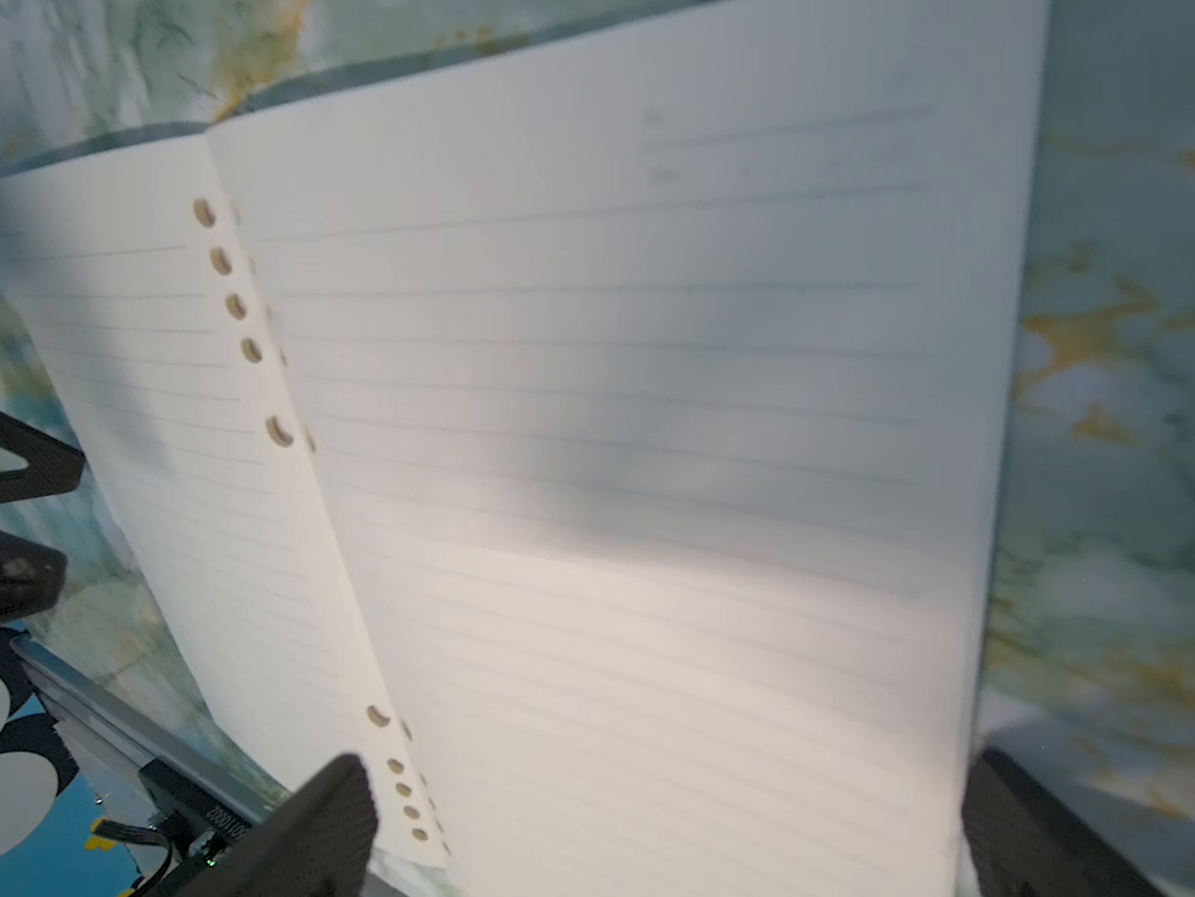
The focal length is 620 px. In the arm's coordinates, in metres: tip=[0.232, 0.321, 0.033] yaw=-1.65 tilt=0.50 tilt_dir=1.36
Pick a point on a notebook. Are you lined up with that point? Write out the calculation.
Notebook: at (529, 351)
Where the gripper would land: (705, 690)
Error right in the picture ≈ -0.034 m
Error up in the picture ≈ 0.055 m
Picture right, in the arm's axes = (cos(yaw), sin(yaw)) = (cos(-1.65), sin(-1.65)) = (-0.079, -0.997)
Picture up, in the arm's axes = (-sin(yaw), cos(yaw)) = (0.997, -0.079)
Move = error right × picture right + error up × picture up = -0.034 × (-0.079, -0.997) + 0.055 × (0.997, -0.079) = (0.058, 0.030) m
Goal = tip + move = (0.232, 0.321) + (0.058, 0.030) = (0.290, 0.351) m
Length of the move = √(0.058² + 0.030²) = 0.065 m
Lined up (within 0.02 m)? 0.065 ≥ 0.02, so no
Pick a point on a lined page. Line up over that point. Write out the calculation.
Lined page: at (118, 229)
Where the gripper would land: (705, 690)
Error right in the picture ≈ -0.161 m
Error up in the picture ≈ 0.067 m
Picture right, in the arm's axes = (cos(yaw), sin(yaw)) = (cos(-1.65), sin(-1.65)) = (-0.079, -0.997)
Picture up, in the arm's axes = (-sin(yaw), cos(yaw)) = (0.997, -0.079)
Move = error right × picture right + error up × picture up = -0.161 × (-0.079, -0.997) + 0.067 × (0.997, -0.079) = (0.080, 0.155) m
Goal = tip + move = (0.232, 0.321) + (0.080, 0.155) = (0.312, 0.476) m
Length of the move = √(0.080² + 0.155²) = 0.174 m
Already lined up (within 0.02 m)? 0.174 ≥ 0.02, so no
